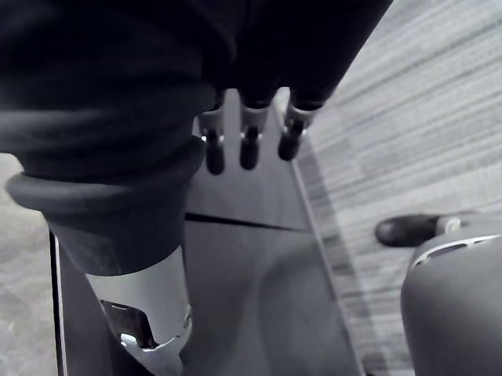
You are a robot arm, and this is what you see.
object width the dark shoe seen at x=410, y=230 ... 6 centimetres.
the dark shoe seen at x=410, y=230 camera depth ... 50 centimetres.
